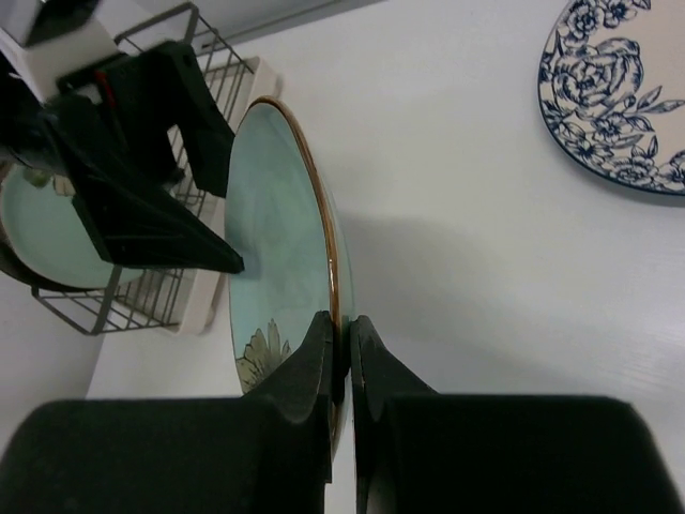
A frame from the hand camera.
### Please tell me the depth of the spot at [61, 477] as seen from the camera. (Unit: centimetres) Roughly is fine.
It's roughly 3cm from the lens.

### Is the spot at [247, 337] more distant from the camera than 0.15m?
yes

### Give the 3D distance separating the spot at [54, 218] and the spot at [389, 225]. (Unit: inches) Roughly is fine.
About 16in, straight-line.

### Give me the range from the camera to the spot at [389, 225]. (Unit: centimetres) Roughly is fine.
The camera is 42cm from the spot at [389, 225].

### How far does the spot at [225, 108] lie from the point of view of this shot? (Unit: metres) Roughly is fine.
That's 0.57m.

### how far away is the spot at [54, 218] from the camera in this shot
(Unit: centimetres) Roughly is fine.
Roughly 50cm from the viewpoint.

